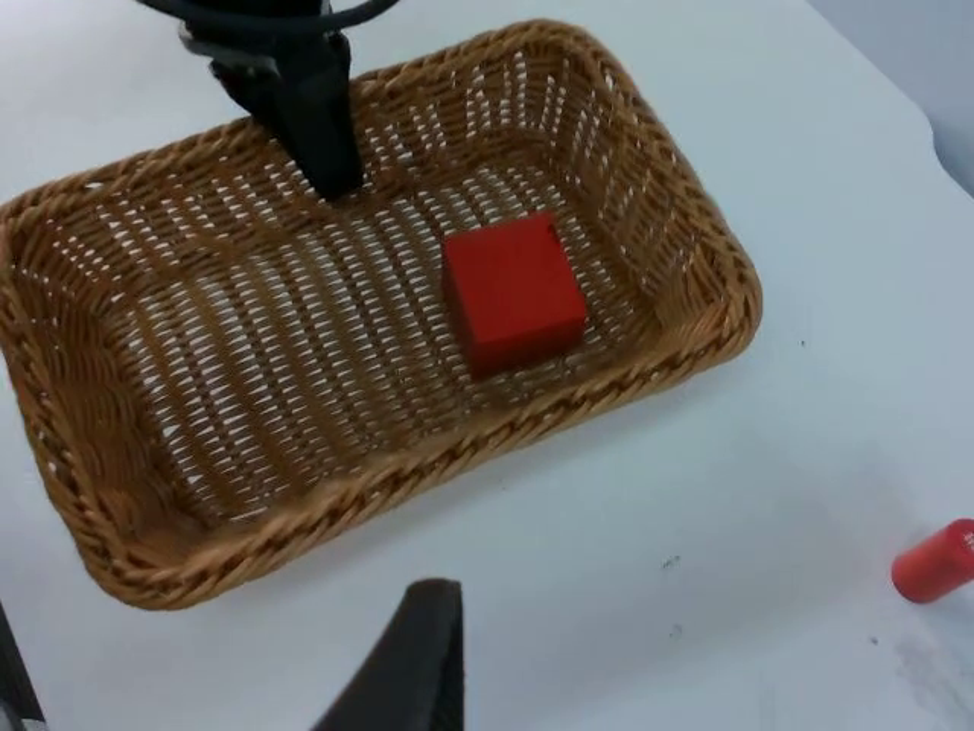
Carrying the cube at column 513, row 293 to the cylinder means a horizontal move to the right in the frame.
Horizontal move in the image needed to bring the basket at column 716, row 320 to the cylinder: right.
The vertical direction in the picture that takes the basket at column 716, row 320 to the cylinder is down.
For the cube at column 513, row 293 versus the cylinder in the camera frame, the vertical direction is up.
